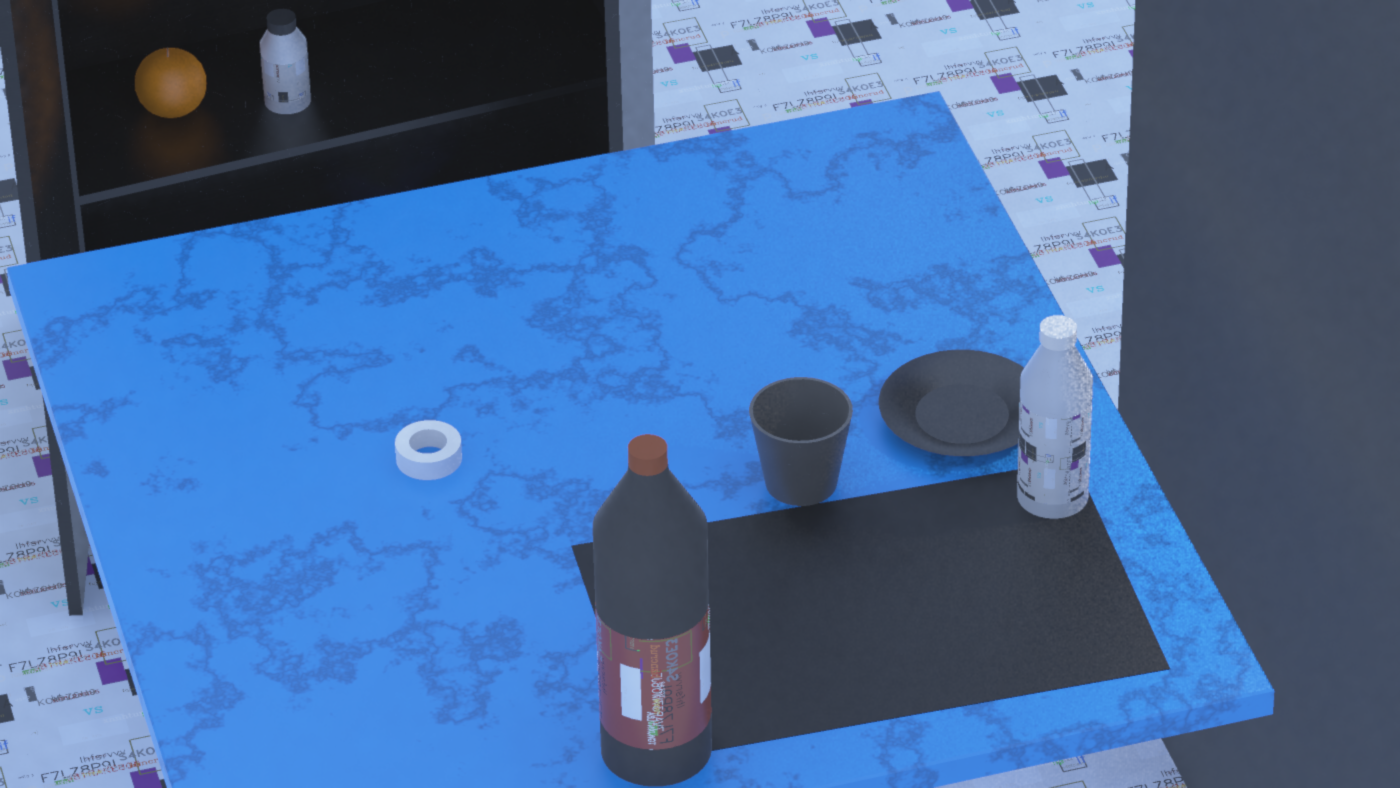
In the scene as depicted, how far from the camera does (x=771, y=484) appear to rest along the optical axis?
450.3 centimetres

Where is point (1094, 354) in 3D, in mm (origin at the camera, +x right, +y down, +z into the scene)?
(424, -42, 5820)

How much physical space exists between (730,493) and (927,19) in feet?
6.133

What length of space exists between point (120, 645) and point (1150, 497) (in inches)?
54.35

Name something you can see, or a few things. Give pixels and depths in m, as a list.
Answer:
- bottle (1055,424): 4.424 m

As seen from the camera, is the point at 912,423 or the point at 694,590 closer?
the point at 694,590

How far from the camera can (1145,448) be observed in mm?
5214

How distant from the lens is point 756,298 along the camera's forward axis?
472.3 centimetres

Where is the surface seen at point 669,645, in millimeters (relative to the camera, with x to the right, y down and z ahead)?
(-23, 193, 4156)

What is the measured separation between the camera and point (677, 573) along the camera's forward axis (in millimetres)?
4114

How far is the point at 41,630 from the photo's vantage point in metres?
5.505

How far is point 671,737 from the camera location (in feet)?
13.837

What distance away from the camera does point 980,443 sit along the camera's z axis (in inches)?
179.30

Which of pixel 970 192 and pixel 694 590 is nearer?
pixel 694 590

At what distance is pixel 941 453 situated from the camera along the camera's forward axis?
453.1cm

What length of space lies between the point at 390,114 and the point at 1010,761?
160.1 centimetres

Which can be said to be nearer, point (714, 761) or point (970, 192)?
point (714, 761)

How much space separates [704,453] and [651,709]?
1.366 ft
